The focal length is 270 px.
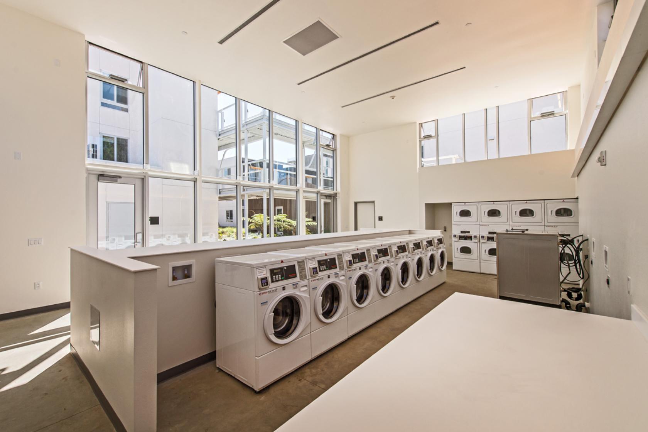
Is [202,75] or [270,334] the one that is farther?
[202,75]

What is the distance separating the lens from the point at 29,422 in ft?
6.18

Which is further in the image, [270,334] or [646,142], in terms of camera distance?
[270,334]

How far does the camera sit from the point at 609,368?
0.87 metres

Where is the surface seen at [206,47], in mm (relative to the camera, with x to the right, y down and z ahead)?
(-1941, -2782, 4531)

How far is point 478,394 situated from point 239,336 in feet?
6.53

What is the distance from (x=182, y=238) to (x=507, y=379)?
6000 mm

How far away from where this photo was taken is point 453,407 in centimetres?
70

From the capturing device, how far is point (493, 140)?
7191 mm

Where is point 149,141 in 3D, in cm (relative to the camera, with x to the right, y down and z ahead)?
(-333, -141, 522)

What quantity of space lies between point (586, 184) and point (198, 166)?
261 inches

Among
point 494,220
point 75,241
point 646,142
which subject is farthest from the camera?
point 494,220

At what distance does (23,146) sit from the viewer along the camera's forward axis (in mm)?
3811

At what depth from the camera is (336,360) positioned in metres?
2.69

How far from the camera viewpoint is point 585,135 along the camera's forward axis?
9.11 feet

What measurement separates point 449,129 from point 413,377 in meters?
8.34

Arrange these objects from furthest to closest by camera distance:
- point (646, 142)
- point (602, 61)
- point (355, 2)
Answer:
point (355, 2) > point (602, 61) > point (646, 142)

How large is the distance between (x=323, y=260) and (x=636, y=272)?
6.91ft

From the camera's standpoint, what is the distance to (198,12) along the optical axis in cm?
373

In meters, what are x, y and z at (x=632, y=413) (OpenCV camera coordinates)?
(0.75, 0.48, 0.67)

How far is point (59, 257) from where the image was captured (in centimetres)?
410

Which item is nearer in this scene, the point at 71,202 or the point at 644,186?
the point at 644,186

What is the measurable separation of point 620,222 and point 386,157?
7360mm
